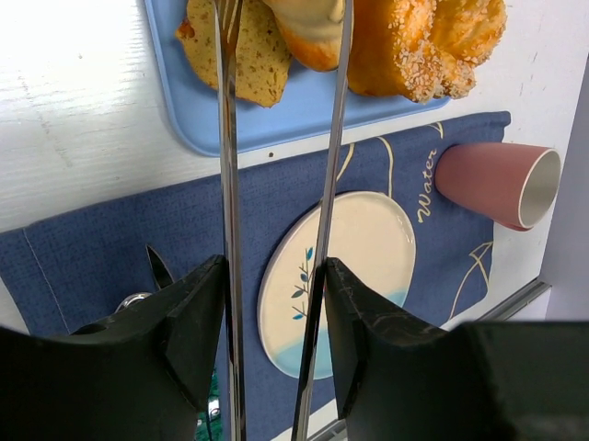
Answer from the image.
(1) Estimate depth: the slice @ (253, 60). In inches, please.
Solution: 9 in
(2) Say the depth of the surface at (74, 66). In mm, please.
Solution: 203 mm
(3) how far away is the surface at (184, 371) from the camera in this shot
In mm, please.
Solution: 92 mm
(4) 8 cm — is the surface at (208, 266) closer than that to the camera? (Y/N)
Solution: N
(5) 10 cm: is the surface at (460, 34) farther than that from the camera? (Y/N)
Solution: Y
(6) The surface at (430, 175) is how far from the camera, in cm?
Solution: 41 cm
